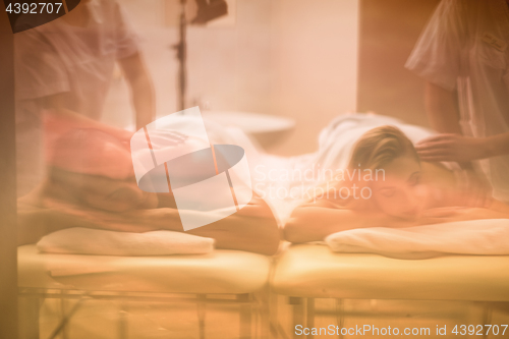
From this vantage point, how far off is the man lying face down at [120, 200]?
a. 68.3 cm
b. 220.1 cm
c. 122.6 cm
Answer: c
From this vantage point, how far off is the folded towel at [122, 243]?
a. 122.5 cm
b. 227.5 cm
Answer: a
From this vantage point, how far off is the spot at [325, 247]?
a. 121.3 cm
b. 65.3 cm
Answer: a
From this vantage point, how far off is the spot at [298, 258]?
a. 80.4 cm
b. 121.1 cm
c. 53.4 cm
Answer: b
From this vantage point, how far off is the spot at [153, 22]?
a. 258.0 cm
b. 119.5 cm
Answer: b
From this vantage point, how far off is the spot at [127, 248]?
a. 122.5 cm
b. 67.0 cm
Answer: a
